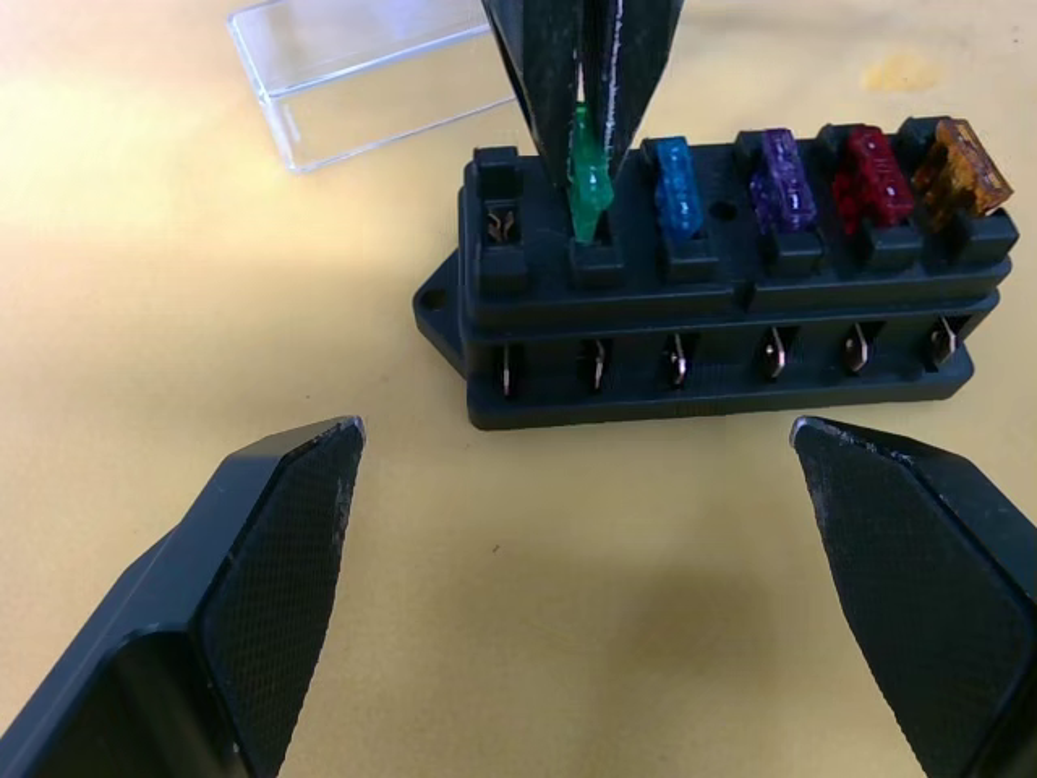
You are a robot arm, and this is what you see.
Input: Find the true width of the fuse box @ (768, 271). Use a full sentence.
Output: The fuse box @ (768, 271) has a width of 5.3cm.
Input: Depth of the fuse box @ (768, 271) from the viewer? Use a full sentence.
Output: The fuse box @ (768, 271) appears at a camera distance of 11.2cm.
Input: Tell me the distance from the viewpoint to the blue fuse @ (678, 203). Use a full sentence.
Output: The distance from the camera to the blue fuse @ (678, 203) comes out to 11.1cm.
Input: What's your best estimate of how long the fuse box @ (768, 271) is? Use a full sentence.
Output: The object referred to as the fuse box @ (768, 271) is roughly 11.1cm long.
